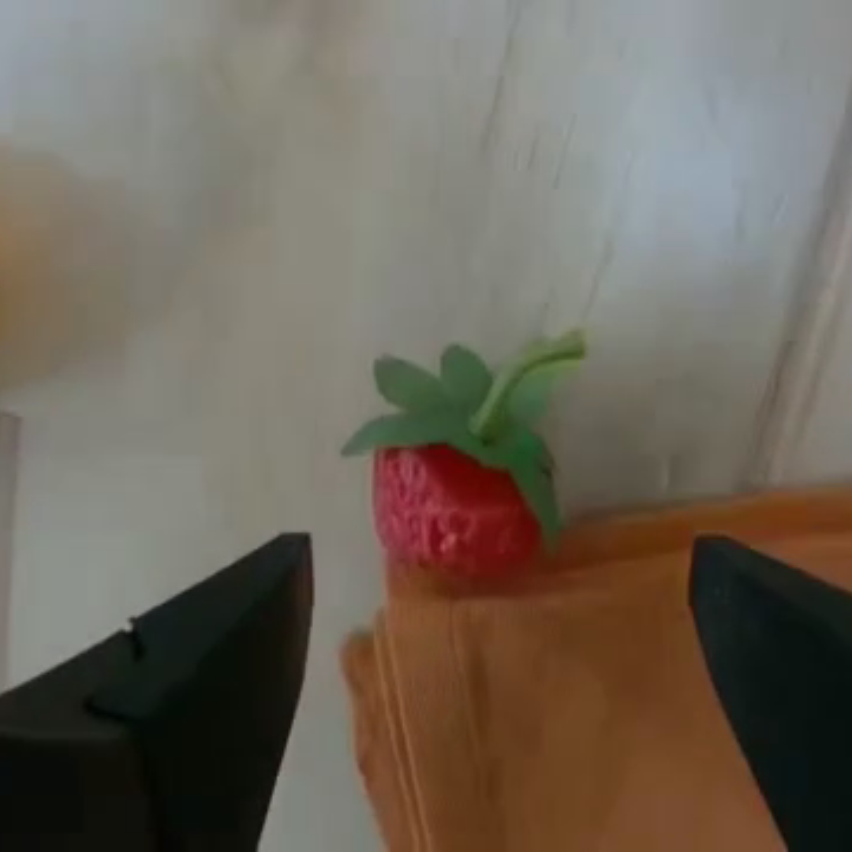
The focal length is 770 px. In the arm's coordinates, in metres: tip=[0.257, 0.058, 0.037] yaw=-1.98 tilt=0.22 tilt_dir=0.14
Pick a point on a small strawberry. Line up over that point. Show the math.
Small strawberry: pixel (457, 469)
Spot straight below the gripper: (507, 542)
Error right in the image ≈ -0.008 m
Error up in the image ≈ 0.011 m
Image right, in the arm's axes = (cos(yaw), sin(yaw)) = (cos(-1.98), sin(-1.98)) = (-0.398, -0.917)
Image up, in the arm's axes = (-sin(yaw), cos(yaw)) = (0.917, -0.398)
Move = error right × image right + error up × image up = -0.008 × (-0.398, -0.917) + 0.011 × (0.917, -0.398) = (0.013, 0.003) m
Goal = tip + move = (0.257, 0.058) + (0.013, 0.003) = (0.270, 0.061) m
Distance to move = √(0.013² + 0.003²) = 0.013 m
Lined up already (within 0.02 m)? 0.013 < 0.02, so yes
